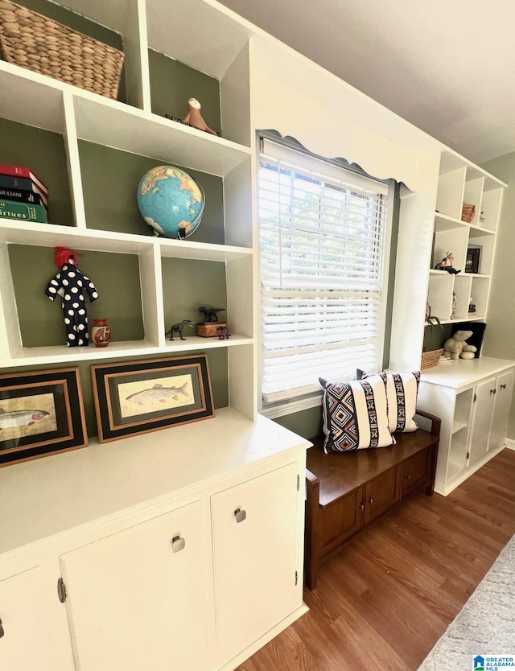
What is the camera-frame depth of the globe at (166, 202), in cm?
100.4
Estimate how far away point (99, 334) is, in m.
1.00
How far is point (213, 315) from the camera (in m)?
1.31
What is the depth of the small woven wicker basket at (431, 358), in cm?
227.1
